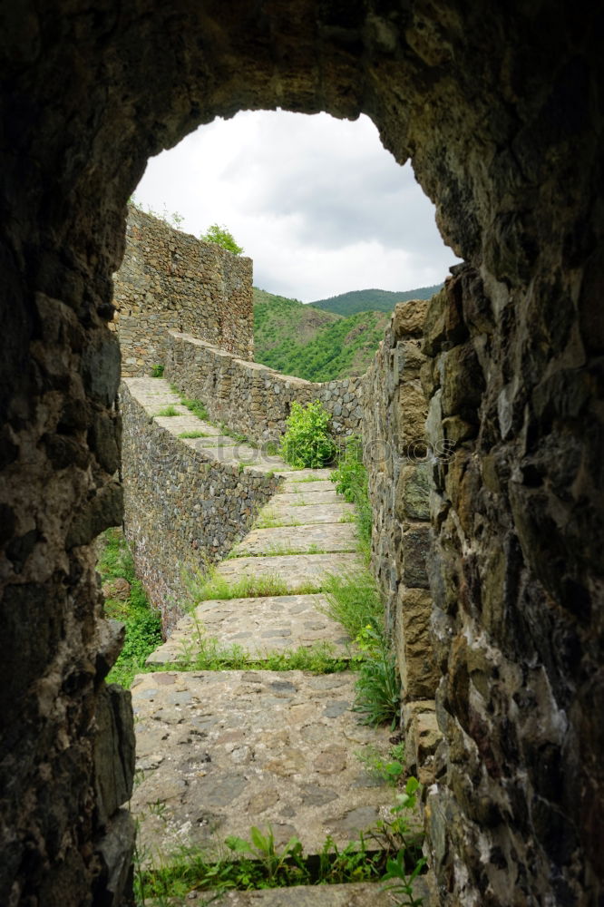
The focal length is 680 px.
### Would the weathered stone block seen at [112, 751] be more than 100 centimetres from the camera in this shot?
yes

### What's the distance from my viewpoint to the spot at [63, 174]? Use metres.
about 2.044 metres

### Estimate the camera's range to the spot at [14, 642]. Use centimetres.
about 188.4 centimetres

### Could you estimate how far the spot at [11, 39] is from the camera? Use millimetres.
about 1732 millimetres

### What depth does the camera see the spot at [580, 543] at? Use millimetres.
about 1586 millimetres

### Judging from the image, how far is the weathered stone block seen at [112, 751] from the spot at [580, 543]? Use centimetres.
about 170.0 centimetres

